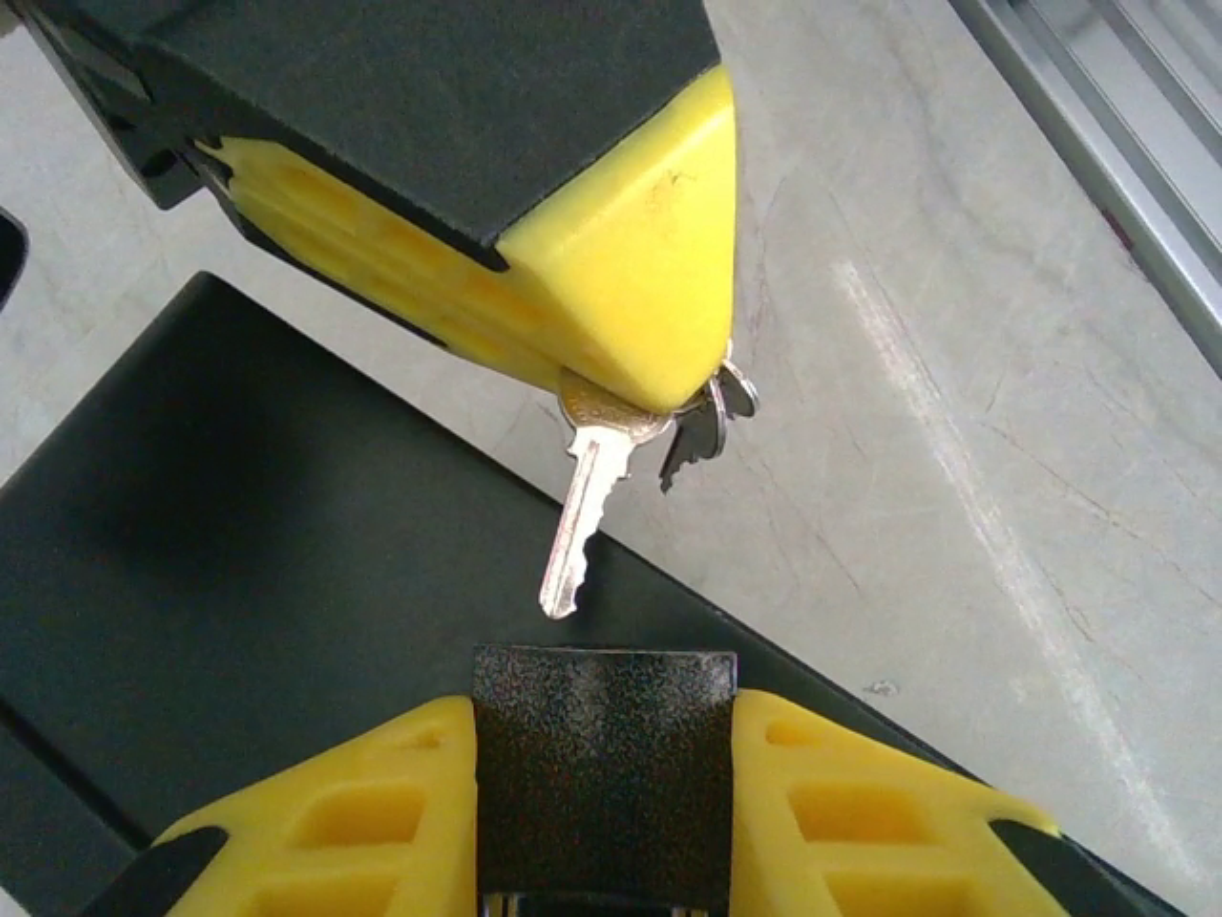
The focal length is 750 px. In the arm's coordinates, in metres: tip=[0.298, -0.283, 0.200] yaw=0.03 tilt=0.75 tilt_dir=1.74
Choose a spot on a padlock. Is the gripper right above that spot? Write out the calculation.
Padlock: at (604, 747)
Going straight down, the gripper lands at: (606, 744)
Gap right in the picture ≈ 0.001 m
Gap up in the picture ≈ 0.000 m
Picture right, in the arm's axes = (cos(yaw), sin(yaw)) = (cos(0.03), sin(0.03)) = (1.000, 0.030)
Picture up, in the arm's axes = (-sin(yaw), cos(yaw)) = (-0.030, 1.000)
Move = gap right × picture right + gap up × picture up = 0.001 × (1.000, 0.030) + 0.000 × (-0.030, 1.000) = (0.001, 0.000) m
Target = tip + move = (0.298, -0.283) + (0.001, 0.000) = (0.299, -0.283) m
Length of the move = √(0.001² + 0.000²) = 0.001 m
Lined up (within 0.02 m)? 0.001 < 0.02, so yes
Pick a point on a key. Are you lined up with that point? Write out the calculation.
Key: at (581, 512)
Going straight down, the gripper lands at: (606, 744)
Gap right in the picture ≈ -0.002 m
Gap up in the picture ≈ 0.028 m
Picture right, in the arm's axes = (cos(yaw), sin(yaw)) = (cos(0.03), sin(0.03)) = (1.000, 0.030)
Picture up, in the arm's axes = (-sin(yaw), cos(yaw)) = (-0.030, 1.000)
Move = gap right × picture right + gap up × picture up = -0.002 × (1.000, 0.030) + 0.028 × (-0.030, 1.000) = (-0.003, 0.028) m
Target = tip + move = (0.298, -0.283) + (-0.003, 0.028) = (0.295, -0.255) m
Length of the move = √((-0.003)² + 0.028²) = 0.028 m
Lined up (within 0.02 m)? 0.028 ≥ 0.02, so no
